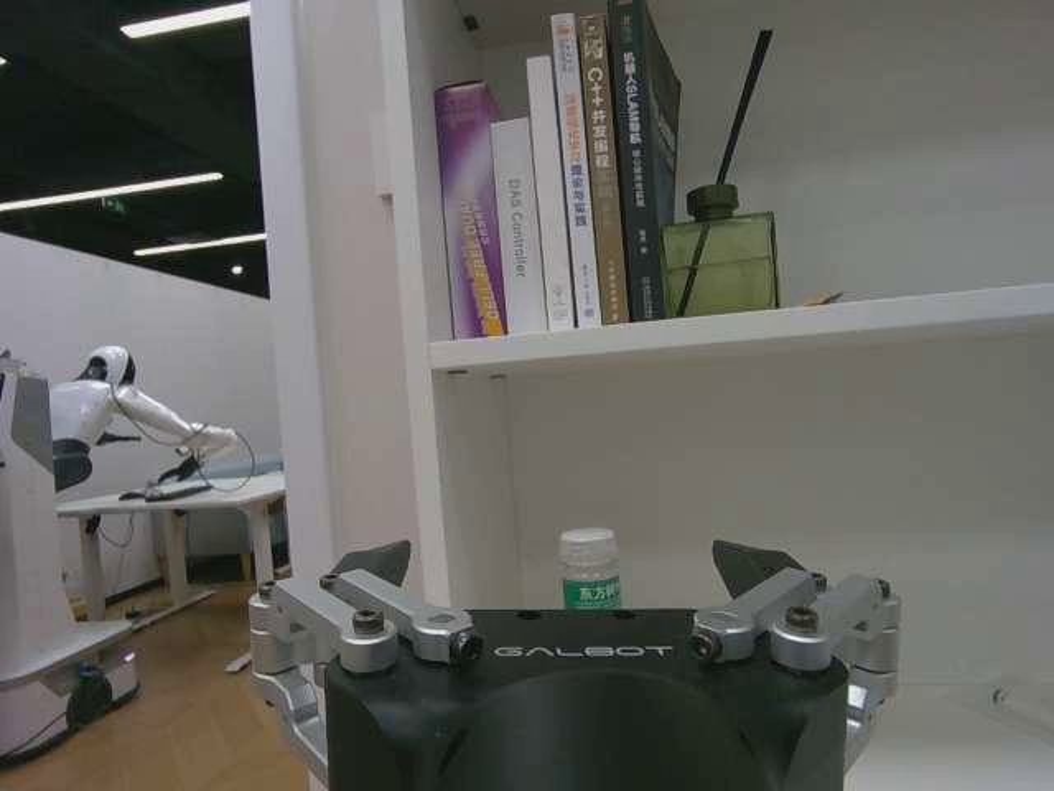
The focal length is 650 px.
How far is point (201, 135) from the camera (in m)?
5.314
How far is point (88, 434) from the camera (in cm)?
254.7
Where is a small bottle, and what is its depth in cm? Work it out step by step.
Location: (590, 584)
Opposite edges: (561, 571), (617, 567)
Apparent span = √((617 − 561)² + (571 − 567)²) = 56 px
True span ≈ 3.9 cm
Distance = focal length × true span / apparent span = 650 × 3.9 / 56 = 45.3 cm
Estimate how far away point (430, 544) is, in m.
0.444
